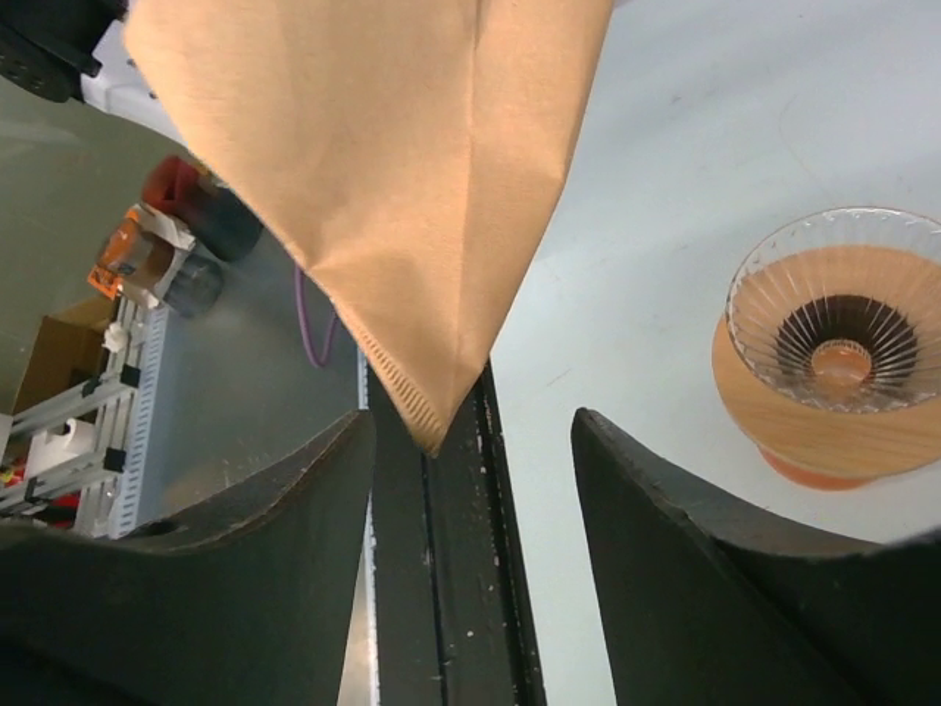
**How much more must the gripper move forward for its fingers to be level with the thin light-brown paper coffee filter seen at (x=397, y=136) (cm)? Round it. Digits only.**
3

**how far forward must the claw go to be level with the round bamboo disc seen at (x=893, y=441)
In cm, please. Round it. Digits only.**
5

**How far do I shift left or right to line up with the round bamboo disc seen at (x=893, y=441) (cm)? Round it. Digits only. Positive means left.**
-19

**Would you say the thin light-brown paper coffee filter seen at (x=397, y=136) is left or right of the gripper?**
left

